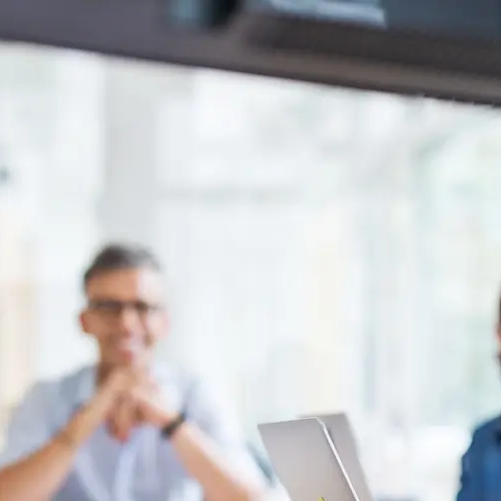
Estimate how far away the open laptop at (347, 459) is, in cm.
131.7
